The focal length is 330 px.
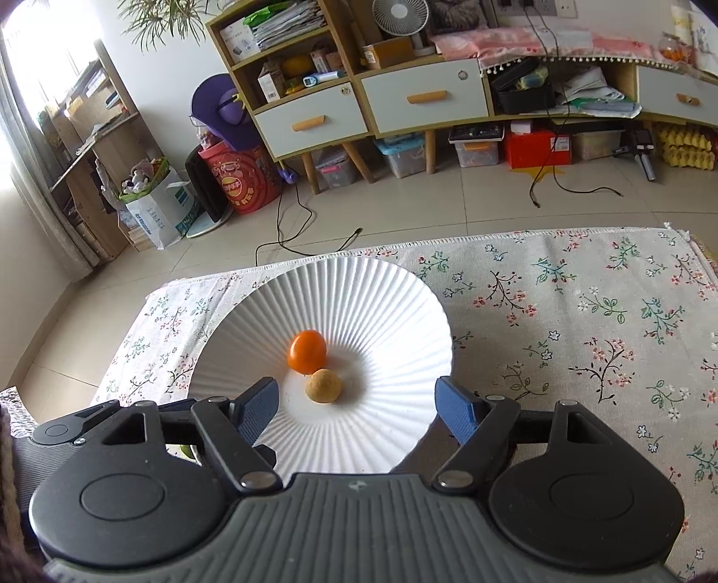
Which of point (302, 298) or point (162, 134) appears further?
point (162, 134)

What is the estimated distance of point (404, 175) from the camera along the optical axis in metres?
1.111

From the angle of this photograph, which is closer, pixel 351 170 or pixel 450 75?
pixel 450 75

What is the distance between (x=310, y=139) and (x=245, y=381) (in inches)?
38.54

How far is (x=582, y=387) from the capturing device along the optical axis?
185mm

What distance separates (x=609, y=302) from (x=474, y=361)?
127mm

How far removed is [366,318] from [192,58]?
1447mm

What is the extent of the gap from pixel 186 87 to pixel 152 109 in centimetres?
28.4

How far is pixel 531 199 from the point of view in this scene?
82.9 centimetres

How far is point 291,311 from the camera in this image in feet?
0.956

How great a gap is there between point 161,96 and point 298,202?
3.043 ft

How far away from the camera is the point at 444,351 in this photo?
0.197 m

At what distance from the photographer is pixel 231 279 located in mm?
408

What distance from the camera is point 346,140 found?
1010 mm

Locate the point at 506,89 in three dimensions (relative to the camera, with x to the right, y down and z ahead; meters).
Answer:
(0.442, -0.634, 0.758)

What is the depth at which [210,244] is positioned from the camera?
1.283 metres

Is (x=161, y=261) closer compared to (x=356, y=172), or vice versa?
(x=356, y=172)

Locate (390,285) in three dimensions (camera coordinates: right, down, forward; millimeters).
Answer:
(26, -15, 258)

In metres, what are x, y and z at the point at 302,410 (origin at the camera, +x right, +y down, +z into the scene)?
(-0.041, 0.080, 0.243)

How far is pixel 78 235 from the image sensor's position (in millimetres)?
1576

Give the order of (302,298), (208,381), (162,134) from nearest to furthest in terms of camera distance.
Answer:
(208,381), (302,298), (162,134)

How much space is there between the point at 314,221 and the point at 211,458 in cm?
108.5

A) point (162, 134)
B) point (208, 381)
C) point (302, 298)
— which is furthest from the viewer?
point (162, 134)
